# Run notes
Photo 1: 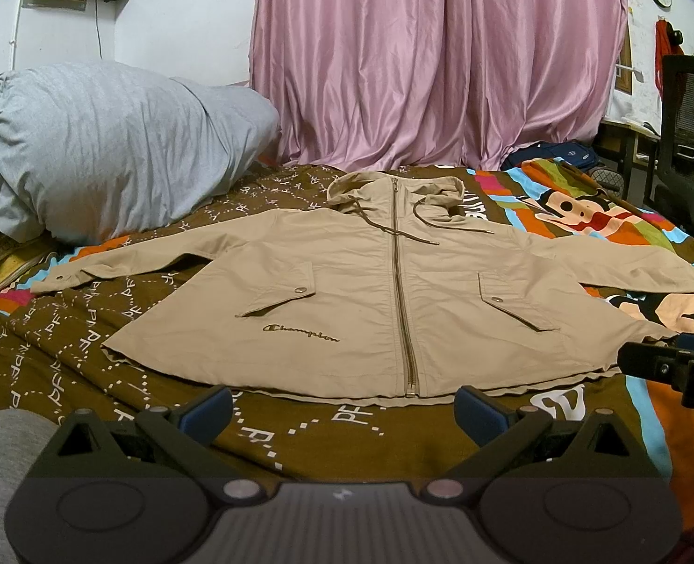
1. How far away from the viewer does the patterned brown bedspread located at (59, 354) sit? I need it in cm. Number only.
28.7
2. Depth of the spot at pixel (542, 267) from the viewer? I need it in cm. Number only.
46.2
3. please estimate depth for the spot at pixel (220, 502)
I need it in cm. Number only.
5.2
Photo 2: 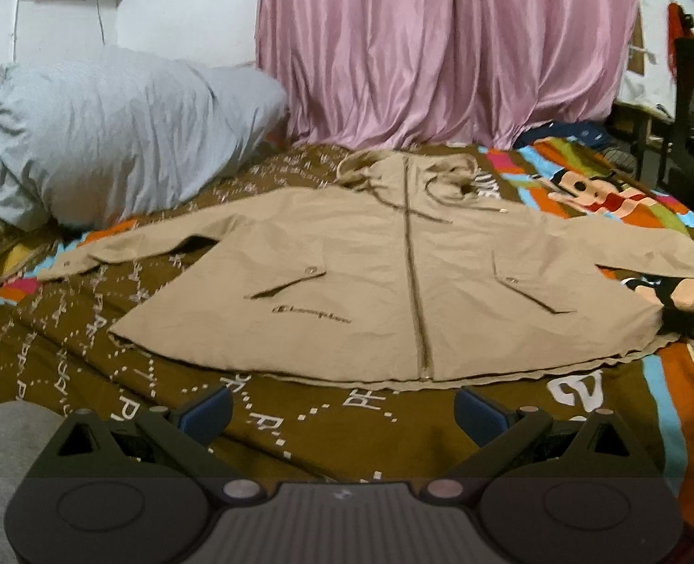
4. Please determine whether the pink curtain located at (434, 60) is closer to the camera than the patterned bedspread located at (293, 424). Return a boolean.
False
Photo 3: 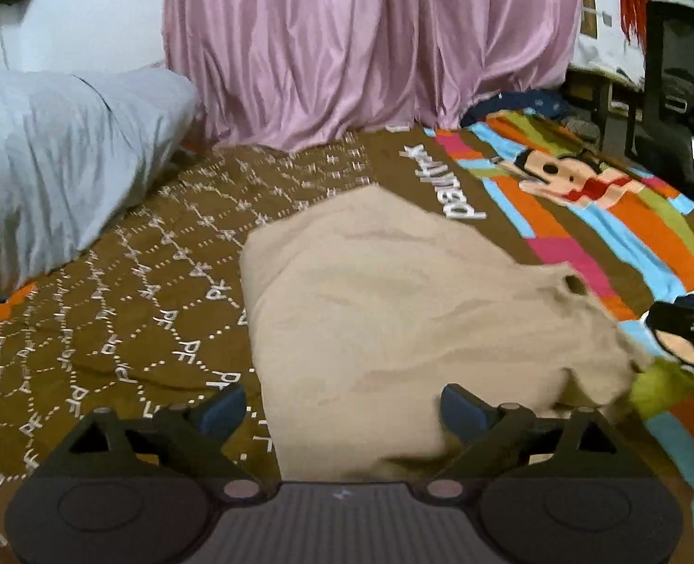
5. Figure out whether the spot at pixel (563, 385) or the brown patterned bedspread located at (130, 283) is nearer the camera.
spot at pixel (563, 385)
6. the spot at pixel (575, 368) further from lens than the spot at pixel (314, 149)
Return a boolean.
False
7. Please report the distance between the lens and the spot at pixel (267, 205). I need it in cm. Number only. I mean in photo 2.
62.3
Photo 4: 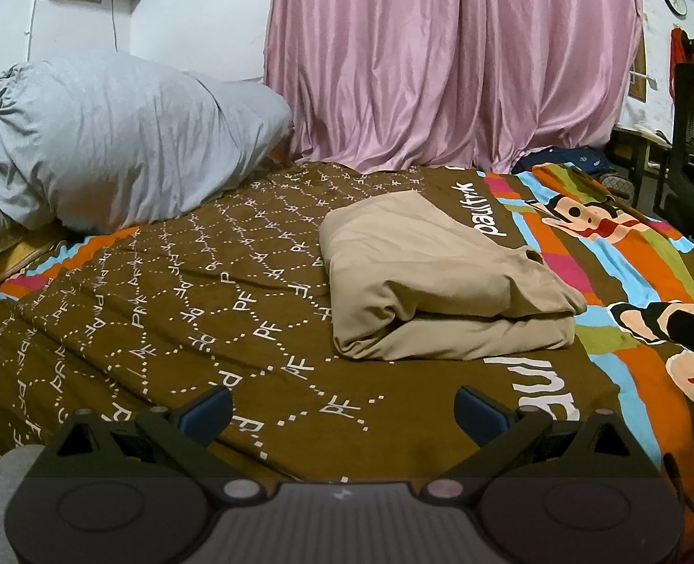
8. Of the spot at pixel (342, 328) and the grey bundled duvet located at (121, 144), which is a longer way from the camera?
grey bundled duvet located at (121, 144)
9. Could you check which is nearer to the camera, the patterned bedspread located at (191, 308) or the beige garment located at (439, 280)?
beige garment
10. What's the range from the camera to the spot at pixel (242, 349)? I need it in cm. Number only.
32.5
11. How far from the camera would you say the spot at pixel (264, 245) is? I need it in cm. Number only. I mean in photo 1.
55.0
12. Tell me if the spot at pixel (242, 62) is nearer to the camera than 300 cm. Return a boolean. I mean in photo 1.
True
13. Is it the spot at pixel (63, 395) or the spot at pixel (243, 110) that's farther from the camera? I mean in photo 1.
spot at pixel (243, 110)
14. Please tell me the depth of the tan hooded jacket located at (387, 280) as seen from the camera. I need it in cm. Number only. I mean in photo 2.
38.8
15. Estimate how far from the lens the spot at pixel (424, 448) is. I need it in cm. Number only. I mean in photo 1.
21.0
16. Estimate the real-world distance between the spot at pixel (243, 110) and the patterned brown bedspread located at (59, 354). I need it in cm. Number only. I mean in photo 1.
92.1
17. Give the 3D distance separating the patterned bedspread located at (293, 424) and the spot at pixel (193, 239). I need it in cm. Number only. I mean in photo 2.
41.2
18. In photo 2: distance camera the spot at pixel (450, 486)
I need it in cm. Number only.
5.6
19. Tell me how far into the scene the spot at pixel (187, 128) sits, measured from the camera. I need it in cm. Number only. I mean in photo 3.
78.2
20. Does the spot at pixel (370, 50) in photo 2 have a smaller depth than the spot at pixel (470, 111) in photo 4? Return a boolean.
True
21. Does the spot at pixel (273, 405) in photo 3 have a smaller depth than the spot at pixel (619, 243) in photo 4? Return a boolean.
True
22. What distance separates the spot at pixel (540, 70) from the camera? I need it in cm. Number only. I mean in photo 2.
109.4
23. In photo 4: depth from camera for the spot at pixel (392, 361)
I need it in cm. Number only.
30.7
